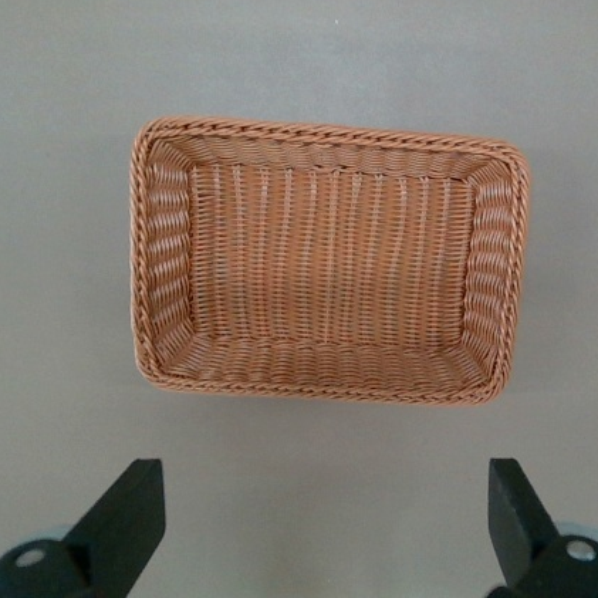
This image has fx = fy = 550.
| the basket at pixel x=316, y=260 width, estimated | 9.4in. |
